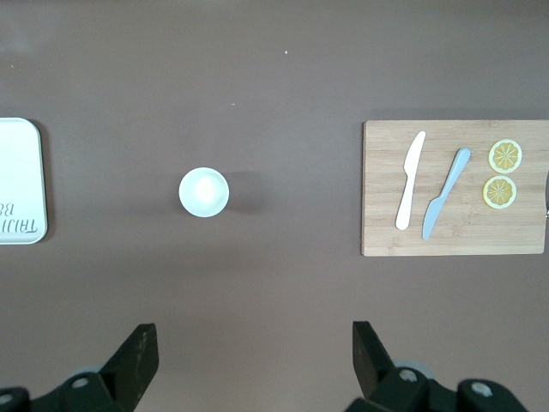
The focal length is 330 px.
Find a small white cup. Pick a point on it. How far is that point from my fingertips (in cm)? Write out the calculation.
Where the fingertips would meet: at (254, 328), depth: about 16.4 cm
Small white cup: at (202, 188), depth: about 50.8 cm
Forward = object depth - fingertip depth = 50.8 - 16.4 = 34.4 cm
Right of the fingertips: about -10.2 cm
Down from the fingertips: about -8.9 cm
Distance = sqrt(forward^2 + right^2 + down^2) = sqrt(34.4^2 + (-10.2)^2 + (-8.9)^2) = 37.0 cm
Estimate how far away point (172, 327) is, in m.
0.610
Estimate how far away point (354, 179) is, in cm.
58.8
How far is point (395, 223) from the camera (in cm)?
58.2
